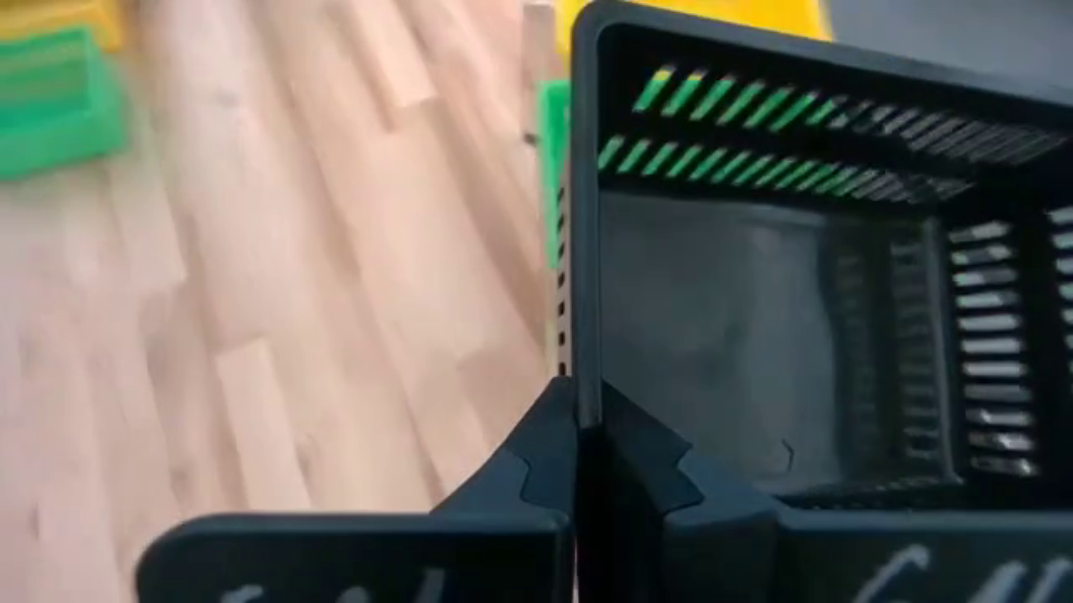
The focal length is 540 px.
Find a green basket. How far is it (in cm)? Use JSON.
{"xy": [61, 97], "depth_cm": 53.9}
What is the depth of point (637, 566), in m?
0.071
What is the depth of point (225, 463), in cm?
41.3
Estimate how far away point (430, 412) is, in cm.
43.3
